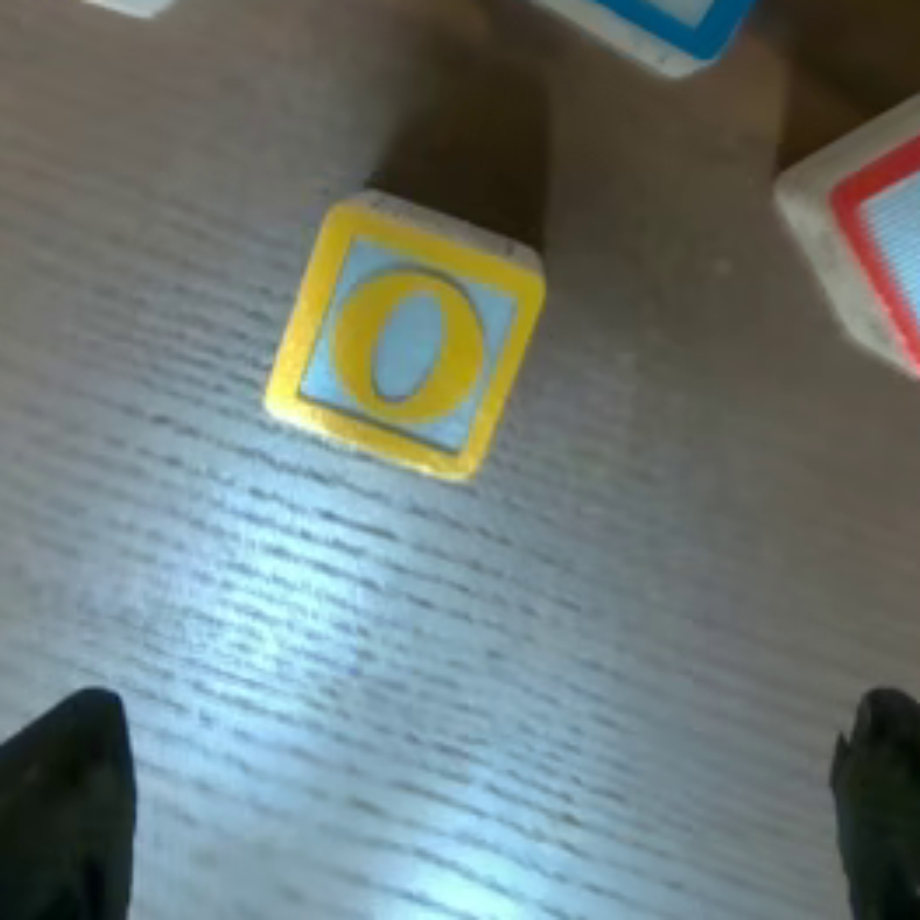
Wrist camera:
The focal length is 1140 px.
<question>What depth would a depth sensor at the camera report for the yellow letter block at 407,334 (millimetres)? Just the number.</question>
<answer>147</answer>
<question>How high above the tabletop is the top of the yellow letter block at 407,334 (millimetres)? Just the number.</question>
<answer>30</answer>
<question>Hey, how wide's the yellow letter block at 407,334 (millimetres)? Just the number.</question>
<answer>29</answer>
